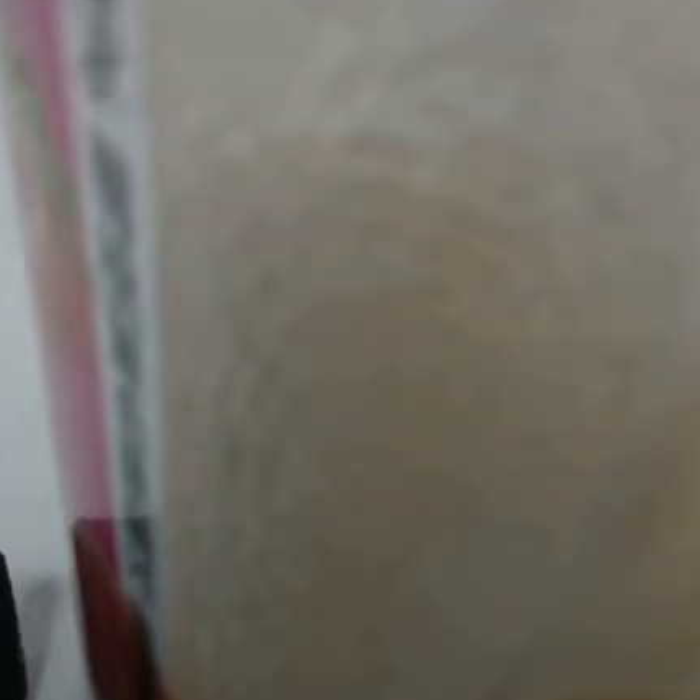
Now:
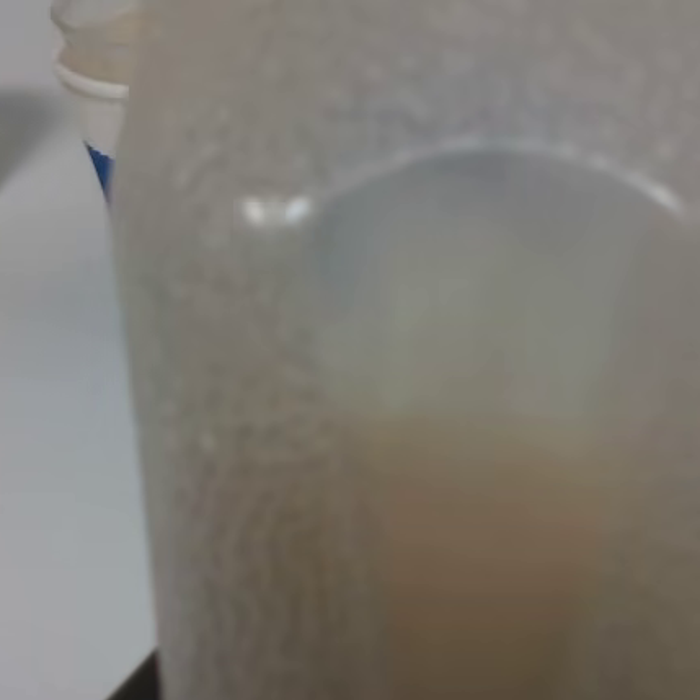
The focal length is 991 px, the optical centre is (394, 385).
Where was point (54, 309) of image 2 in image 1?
out of view
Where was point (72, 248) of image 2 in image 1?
out of view
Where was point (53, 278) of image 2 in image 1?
out of view
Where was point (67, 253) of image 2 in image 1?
out of view
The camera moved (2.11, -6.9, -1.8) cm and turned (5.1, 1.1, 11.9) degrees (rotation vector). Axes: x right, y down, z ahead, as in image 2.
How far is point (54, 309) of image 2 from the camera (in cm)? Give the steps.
Same point in image 1: out of view, so can't triangulate
Depth ~ 38.0 cm
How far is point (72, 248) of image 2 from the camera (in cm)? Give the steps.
Same point in image 1: out of view, so can't triangulate
Depth ~ 41.9 cm
